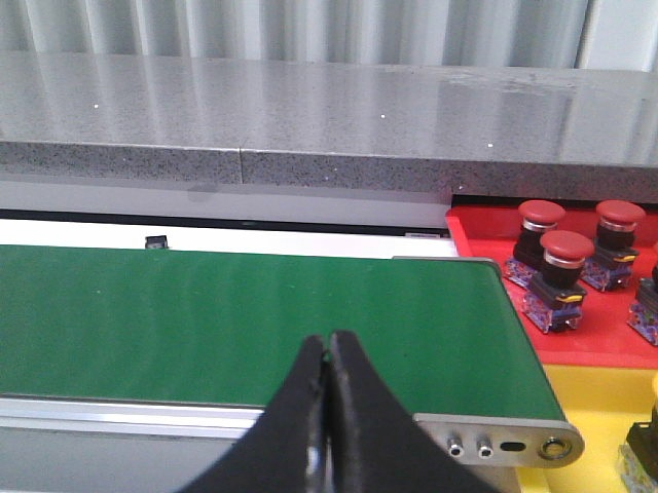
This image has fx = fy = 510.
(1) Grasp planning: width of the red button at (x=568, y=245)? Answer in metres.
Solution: approx. 0.036 metres
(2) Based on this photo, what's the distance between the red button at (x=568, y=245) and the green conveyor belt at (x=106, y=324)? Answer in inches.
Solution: approx. 12.8 inches
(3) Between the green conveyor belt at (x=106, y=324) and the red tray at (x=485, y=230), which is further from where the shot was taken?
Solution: the red tray
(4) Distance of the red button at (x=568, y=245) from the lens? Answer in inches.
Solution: approx. 15.0 inches
